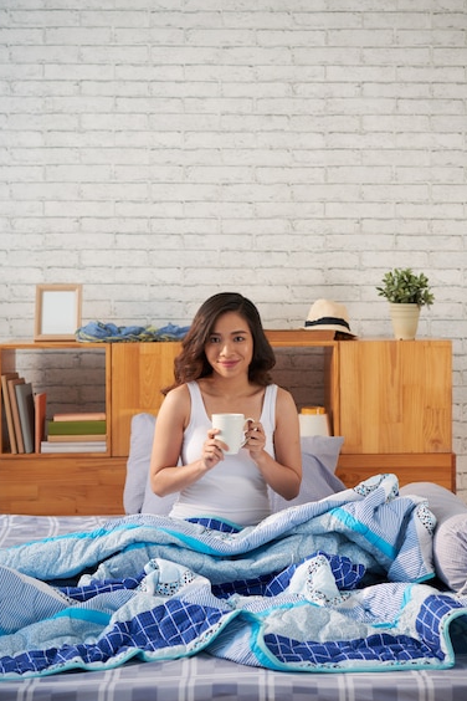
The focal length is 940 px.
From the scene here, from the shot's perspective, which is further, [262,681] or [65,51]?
[65,51]

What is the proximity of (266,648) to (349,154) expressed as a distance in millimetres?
2963

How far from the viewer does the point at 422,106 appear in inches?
163

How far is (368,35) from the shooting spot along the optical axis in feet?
13.5

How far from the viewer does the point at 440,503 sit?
7.52 ft

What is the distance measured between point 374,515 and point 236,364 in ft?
2.36

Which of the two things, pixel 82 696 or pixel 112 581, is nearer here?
pixel 82 696

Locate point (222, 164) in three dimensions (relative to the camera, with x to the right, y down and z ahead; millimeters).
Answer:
(-46, -813, 4112)

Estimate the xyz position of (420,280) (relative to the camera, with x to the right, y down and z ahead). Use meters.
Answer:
(0.76, -0.29, 3.83)

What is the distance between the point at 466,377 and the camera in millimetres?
4155

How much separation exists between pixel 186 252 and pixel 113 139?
0.59m

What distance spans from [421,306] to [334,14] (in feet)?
4.44

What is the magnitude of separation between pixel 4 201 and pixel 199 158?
867 mm

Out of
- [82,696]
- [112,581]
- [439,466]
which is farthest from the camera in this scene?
[439,466]

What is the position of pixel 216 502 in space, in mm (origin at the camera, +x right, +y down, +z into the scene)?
(-44, 400, 2483)

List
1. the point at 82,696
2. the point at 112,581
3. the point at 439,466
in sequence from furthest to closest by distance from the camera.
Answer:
1. the point at 439,466
2. the point at 112,581
3. the point at 82,696

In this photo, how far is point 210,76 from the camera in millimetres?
4098

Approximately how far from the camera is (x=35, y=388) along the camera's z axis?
409 centimetres

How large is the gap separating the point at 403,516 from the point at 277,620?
0.52 m

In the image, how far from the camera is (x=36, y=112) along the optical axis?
13.4 feet

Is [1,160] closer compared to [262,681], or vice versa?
[262,681]

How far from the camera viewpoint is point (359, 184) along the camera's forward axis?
4.13 metres

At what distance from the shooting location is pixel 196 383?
8.76 feet
